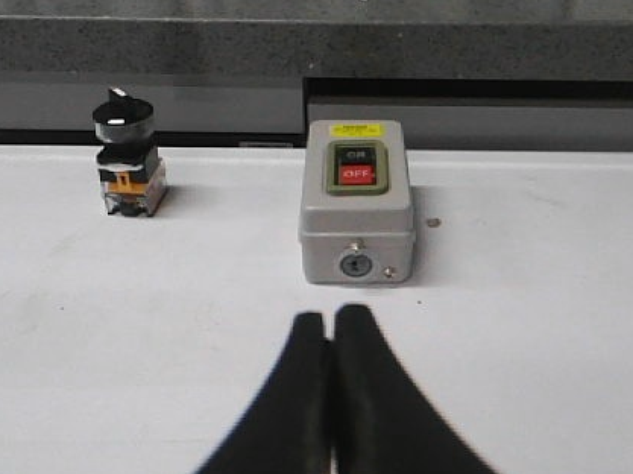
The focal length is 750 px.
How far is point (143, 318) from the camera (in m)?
0.375
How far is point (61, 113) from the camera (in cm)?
53.4
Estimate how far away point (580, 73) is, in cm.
47.9
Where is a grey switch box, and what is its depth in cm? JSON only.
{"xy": [355, 231], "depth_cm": 37.5}
